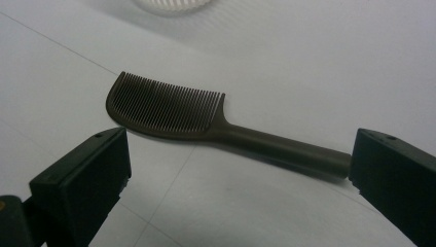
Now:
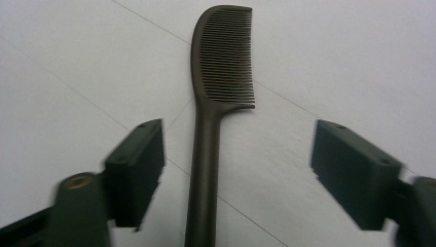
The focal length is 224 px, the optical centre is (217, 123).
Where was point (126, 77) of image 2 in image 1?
hidden
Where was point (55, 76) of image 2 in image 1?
[48, 152]
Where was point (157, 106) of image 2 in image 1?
[150, 177]
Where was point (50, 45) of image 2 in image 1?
[42, 119]
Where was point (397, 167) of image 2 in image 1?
on the gripper
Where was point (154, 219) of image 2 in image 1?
out of view
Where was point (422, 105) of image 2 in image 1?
hidden
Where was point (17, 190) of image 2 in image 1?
out of view
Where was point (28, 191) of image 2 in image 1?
out of view
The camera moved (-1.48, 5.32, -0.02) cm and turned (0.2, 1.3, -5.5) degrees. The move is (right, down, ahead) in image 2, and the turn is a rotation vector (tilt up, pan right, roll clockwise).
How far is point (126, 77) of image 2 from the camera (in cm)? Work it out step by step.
Same point in image 1: hidden, so can't triangulate
Depth by eye ~ 19.2 cm
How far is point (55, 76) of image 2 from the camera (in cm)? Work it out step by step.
Same point in image 1: (48, 152)
Lens distortion: small
Without the rotation = (48, 152) rotated by (-0.2, -1.3, 5.5) degrees = (38, 136)
Shift in y = 136 - 76 = 60 px
Pixels from centre = 136 - 123 = 13 px
Depth = (focal length * move down - pixels from centre * move ahead) / shift = (224 * 5.32 - 13 * (-0.02)) / 60 = (1191.68 - (-0.26)) / 60 = 1191.94 / 60 = 19.9 cm
